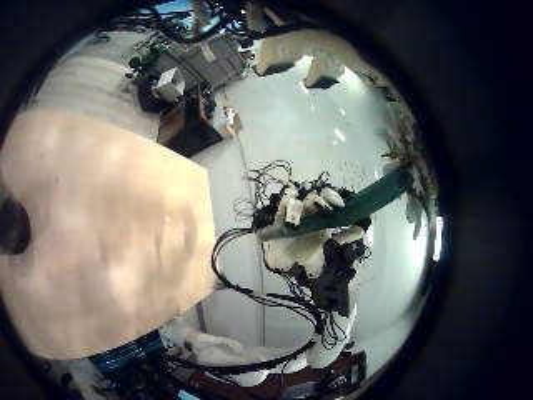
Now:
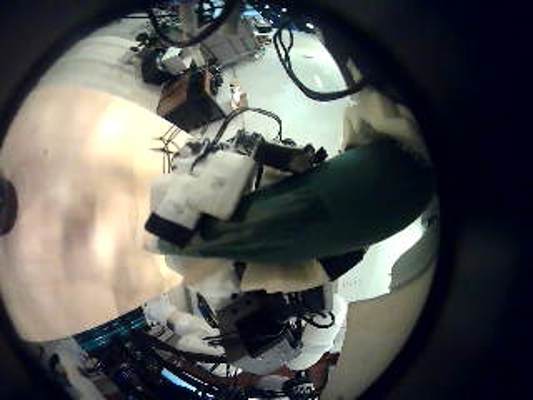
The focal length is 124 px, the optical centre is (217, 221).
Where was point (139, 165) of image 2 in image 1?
[150, 194]
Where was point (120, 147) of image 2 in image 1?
[132, 177]
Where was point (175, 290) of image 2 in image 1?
[189, 312]
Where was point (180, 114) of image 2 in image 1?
[180, 140]
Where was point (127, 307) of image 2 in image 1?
[145, 329]
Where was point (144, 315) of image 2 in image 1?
[160, 338]
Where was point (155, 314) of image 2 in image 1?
[171, 336]
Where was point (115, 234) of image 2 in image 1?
[133, 259]
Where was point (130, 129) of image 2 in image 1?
[140, 160]
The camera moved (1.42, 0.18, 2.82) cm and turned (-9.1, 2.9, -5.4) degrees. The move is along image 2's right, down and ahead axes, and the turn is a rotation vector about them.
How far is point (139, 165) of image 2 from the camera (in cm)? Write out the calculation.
In image 1: (150, 194)
Lens distortion: too large to triangulate
Estimated depth ≈ 36.7 cm
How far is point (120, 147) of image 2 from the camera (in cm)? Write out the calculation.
In image 1: (132, 177)
Lens distortion: too large to triangulate
Estimated depth ≈ 29.7 cm
